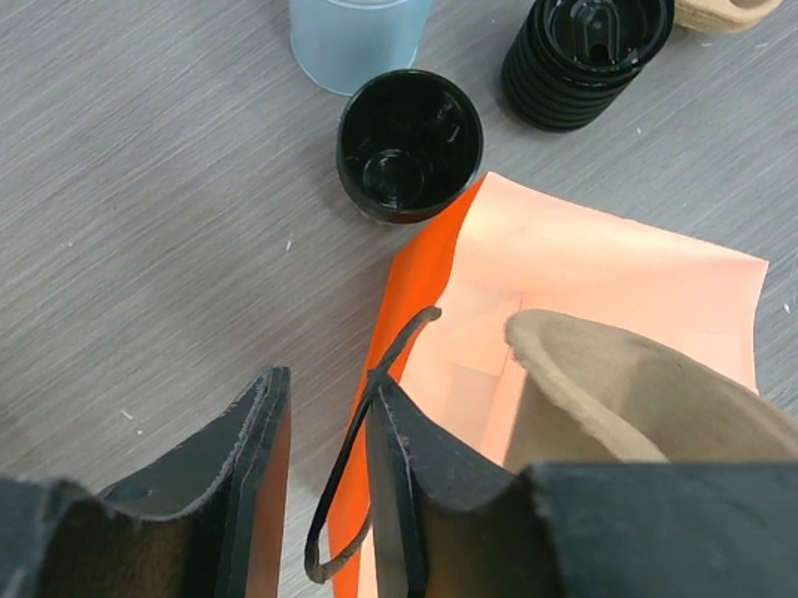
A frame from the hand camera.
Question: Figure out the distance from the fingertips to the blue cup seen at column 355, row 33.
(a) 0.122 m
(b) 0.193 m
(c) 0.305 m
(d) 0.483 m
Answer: c

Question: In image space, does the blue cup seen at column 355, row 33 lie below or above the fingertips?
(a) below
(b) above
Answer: b

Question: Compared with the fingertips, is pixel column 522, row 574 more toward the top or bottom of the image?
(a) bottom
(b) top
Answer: a

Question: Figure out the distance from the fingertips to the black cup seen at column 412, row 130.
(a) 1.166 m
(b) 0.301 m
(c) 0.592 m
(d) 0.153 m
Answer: b

